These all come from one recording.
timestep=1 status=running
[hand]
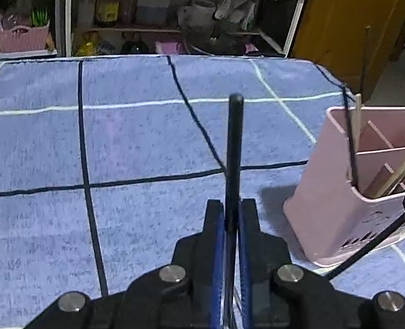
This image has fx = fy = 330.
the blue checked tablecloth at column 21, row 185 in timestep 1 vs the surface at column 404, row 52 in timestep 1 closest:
the blue checked tablecloth at column 21, row 185 in timestep 1
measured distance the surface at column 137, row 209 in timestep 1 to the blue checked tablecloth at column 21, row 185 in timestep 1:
13.9 cm
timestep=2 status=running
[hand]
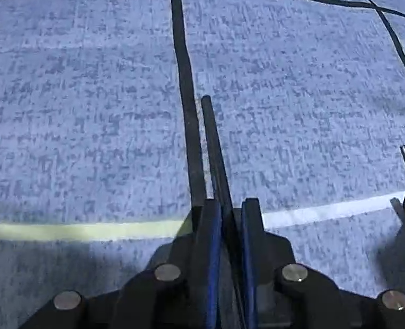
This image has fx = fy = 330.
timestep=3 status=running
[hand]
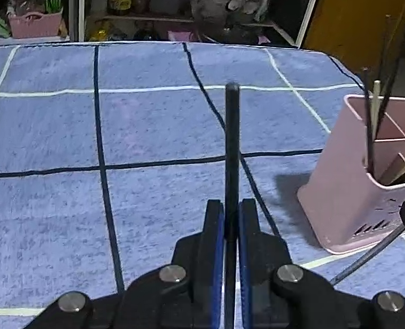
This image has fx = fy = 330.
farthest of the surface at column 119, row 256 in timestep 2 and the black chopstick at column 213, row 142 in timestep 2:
the black chopstick at column 213, row 142 in timestep 2
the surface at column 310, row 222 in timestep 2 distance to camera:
13.5 cm
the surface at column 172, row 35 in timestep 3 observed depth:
148.9 cm
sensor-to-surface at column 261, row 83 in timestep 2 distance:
16.6 cm
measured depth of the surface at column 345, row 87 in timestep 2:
17.5 cm
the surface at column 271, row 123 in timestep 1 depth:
49.9 cm
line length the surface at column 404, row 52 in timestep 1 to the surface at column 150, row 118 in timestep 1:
360.4 cm
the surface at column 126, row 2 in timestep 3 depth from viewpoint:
138.0 cm
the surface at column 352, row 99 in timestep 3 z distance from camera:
29.6 cm
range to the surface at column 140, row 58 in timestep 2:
16.1 cm
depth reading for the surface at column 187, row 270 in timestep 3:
8.7 cm
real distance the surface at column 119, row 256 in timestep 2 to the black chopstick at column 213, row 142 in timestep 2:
6.4 cm
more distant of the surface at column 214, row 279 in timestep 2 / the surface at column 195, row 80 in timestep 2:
the surface at column 195, row 80 in timestep 2
